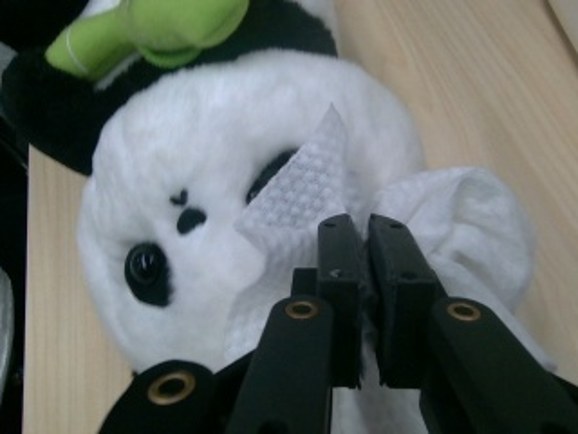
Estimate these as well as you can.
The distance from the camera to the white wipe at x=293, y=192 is 4.4 in.
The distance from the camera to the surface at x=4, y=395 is 12.1 in.
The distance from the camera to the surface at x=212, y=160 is 5.2 in.
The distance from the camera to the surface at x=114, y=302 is 5.9 in.
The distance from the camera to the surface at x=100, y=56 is 5.8 in.
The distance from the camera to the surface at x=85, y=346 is 8.3 in.
